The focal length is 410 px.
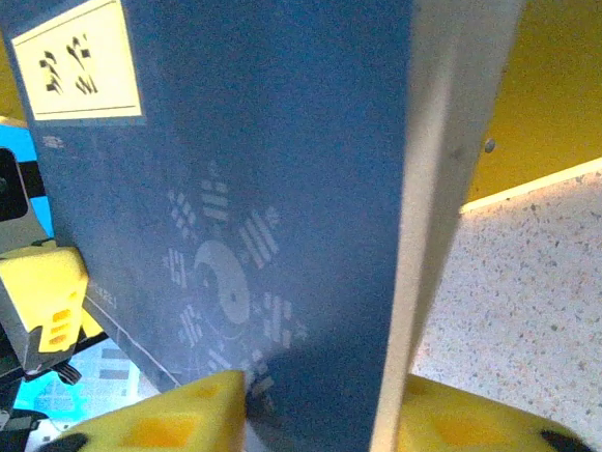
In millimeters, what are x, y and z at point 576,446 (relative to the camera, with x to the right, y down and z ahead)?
(40, 32, 58)

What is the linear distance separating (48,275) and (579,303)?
0.865ft

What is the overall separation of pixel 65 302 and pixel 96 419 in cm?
13.2

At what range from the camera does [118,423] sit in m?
0.07

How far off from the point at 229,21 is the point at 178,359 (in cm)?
10.2

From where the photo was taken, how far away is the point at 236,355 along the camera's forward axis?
9.8 centimetres

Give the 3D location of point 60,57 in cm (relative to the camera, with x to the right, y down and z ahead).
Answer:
(-7.6, -5.3, 13.0)

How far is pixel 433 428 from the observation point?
0.206 feet

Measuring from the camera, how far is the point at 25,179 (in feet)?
0.79

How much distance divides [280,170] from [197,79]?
0.03 meters

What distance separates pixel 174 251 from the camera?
0.11 m

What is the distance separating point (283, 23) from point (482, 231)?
271 mm

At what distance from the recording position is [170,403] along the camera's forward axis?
0.07 m

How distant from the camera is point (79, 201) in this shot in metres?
0.16

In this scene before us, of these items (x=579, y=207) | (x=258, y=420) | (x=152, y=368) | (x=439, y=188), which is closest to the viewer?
(x=439, y=188)

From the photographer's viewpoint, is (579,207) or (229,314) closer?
(229,314)

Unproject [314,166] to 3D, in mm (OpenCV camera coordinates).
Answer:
(2, -9, 60)

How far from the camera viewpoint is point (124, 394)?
2.572 feet

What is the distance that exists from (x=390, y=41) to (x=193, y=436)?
0.204ft

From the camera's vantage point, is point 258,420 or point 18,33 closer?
point 258,420

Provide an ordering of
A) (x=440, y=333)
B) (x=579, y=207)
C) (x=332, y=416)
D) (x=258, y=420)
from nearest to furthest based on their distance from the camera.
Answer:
(x=332, y=416), (x=258, y=420), (x=579, y=207), (x=440, y=333)

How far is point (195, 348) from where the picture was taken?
0.382ft

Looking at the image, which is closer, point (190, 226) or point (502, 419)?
point (502, 419)
